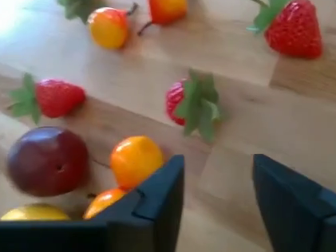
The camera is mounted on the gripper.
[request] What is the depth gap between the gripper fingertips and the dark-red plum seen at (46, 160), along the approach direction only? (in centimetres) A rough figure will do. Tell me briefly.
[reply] 4 cm from the fingertips.
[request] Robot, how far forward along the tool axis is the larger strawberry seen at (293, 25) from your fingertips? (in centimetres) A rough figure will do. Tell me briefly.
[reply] It's 6 cm.
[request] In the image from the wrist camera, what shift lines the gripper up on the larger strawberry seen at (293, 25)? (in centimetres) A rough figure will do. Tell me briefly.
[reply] It needs 4 cm right and 5 cm up.
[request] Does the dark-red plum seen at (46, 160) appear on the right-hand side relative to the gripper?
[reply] No.
